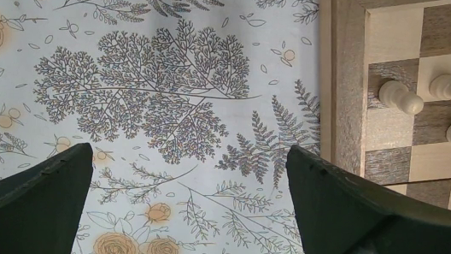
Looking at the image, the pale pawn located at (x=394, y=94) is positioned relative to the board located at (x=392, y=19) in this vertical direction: down.
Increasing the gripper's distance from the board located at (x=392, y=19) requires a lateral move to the left.
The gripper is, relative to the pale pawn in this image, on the left.
